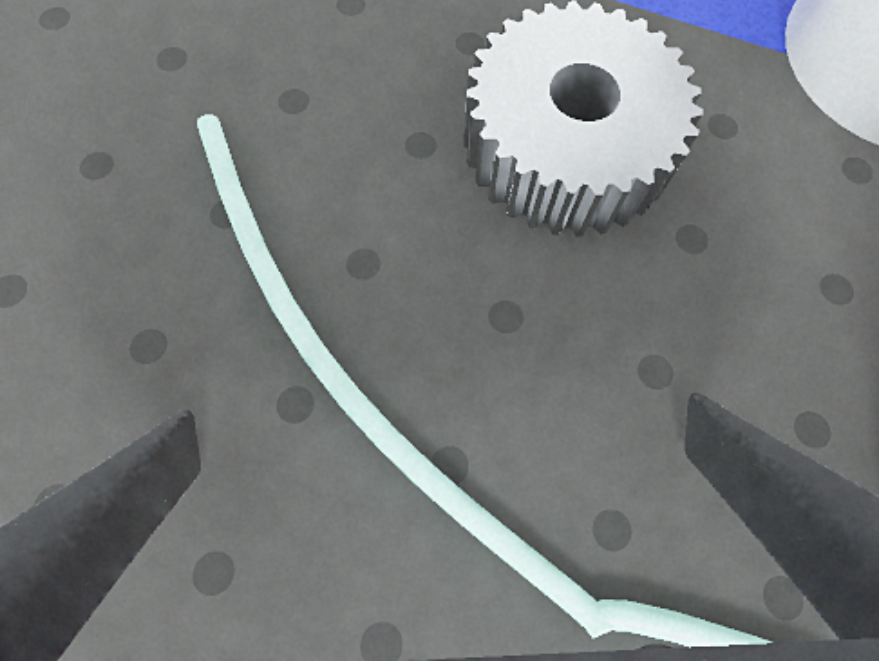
Prompt: To line the hand up with the gear, how far left or right, and how far up or down?
Response: 1.5 inches to the right, 3.0 inches up

Prompt: Would the spot at pixel (140, 75) remain out ahead of the end effector after it moves 5 inches forward?
Response: no

Prompt: Calculate the tool-frame translation, excluding approach, that aligns the gripper with the spot at pixel (353, 283).
Response: 0.9 inches to the left, 1.1 inches up

Prompt: If the gripper moves 2.3 inches in the direction it points, is it still short of the spot at pixel (353, 283), or not?
Response: no

Prompt: How much should the claw move across and up or down to aim at the spot at pixel (140, 75)?
Response: 3.3 inches to the left, 3.1 inches up

